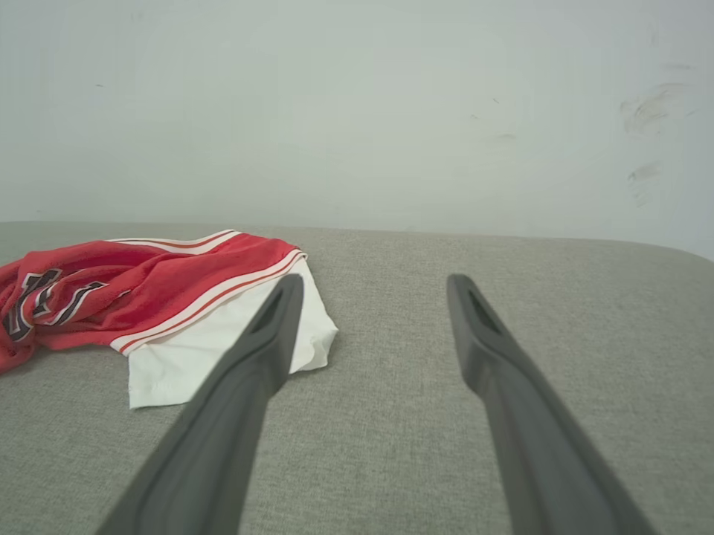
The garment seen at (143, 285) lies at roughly 11 inches from the camera.
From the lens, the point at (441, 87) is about 20 inches away.
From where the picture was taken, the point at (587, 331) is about 11 inches away.
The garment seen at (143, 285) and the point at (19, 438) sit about 5 inches from each other.
